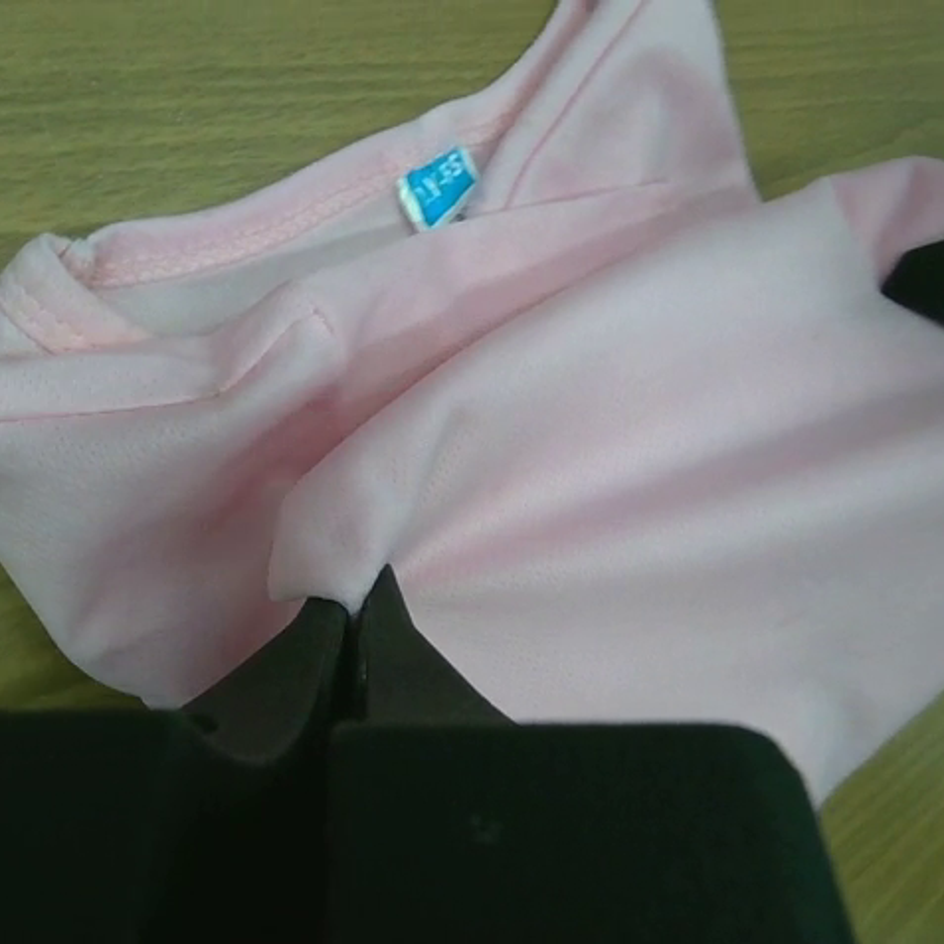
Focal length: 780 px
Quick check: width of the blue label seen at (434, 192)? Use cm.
1.4
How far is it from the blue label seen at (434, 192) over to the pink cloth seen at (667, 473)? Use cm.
8.8
